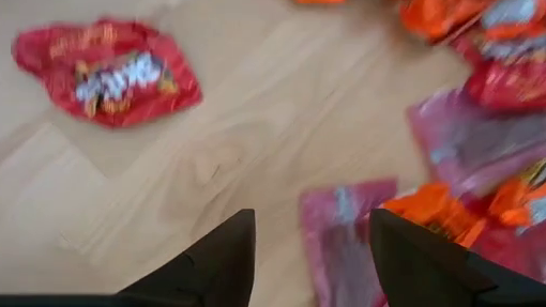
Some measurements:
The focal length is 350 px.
Verify: width of the single red sweet > 45mm? Answer in JSON.
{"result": true}
Hey, which is nearer the camera, the single red sweet or the pinkish-mauve wrapper? Answer in JSON.
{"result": "single red sweet"}
